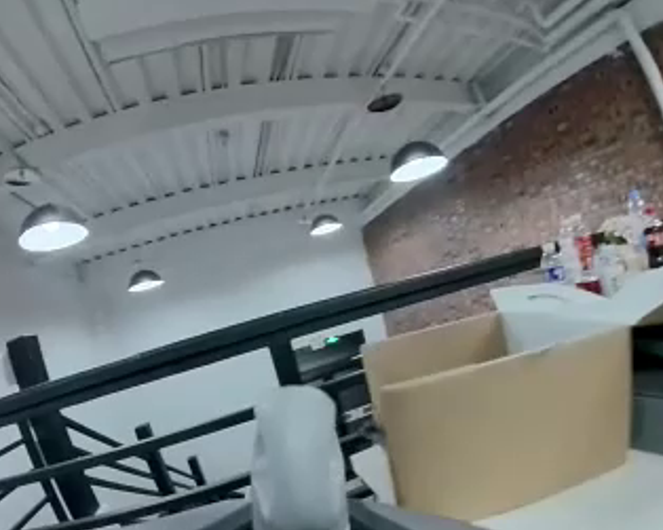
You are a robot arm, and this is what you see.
Along the camera's viewing axis, pixel 83,248 is four hundred twenty-nine centimetres out.
Measured in 3D, the distance from pixel 55,110 to pixel 552,229 is four hundred forty-six centimetres.
Pixel 385,412 lies at roughly twenty-one centimetres from the camera.
Seen from the camera, pixel 389,229 lies at a depth of five hundred eighty-four centimetres.
Pixel 83,248 and pixel 150,252 are one hundred twenty-four centimetres apart.
A straight line from pixel 389,229 to pixel 385,412 would be five hundred seventy-seven centimetres long.
The depth at pixel 55,110 is one hundred ninety-five centimetres.
